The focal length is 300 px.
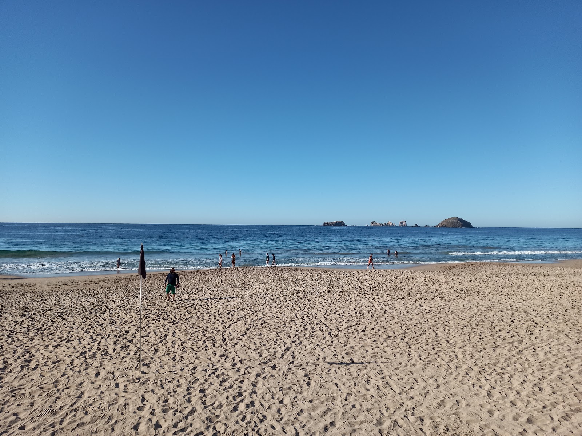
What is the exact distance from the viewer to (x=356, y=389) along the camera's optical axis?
614cm

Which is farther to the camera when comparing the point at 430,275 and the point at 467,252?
the point at 467,252

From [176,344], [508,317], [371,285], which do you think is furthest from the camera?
[371,285]

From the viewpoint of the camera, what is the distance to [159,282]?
18.6m

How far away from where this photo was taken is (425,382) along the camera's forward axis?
252 inches

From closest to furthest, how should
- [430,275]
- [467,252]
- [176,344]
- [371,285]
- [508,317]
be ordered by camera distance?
[176,344]
[508,317]
[371,285]
[430,275]
[467,252]

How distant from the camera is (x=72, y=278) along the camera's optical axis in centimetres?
2128

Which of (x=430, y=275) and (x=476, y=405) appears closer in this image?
(x=476, y=405)

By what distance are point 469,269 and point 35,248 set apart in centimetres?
5841

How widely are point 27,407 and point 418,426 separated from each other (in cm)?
701

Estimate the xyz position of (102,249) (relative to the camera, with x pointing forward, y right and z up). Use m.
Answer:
(44.62, -28.39, -4.69)

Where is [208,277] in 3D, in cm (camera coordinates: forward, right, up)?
(2094, -586, -423)

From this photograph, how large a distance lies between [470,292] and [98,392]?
16.0 m

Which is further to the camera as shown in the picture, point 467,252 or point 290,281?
point 467,252

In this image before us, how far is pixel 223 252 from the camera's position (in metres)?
44.1

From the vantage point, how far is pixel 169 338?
8789 millimetres

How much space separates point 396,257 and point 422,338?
1197 inches

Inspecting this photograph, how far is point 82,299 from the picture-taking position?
547 inches

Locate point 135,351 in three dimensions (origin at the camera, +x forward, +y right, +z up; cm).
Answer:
(784, -412, -353)

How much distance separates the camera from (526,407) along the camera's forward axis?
18.2 feet

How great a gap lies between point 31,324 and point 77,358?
4236 millimetres

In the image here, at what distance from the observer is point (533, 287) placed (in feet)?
54.9

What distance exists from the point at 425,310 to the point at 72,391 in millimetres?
11175
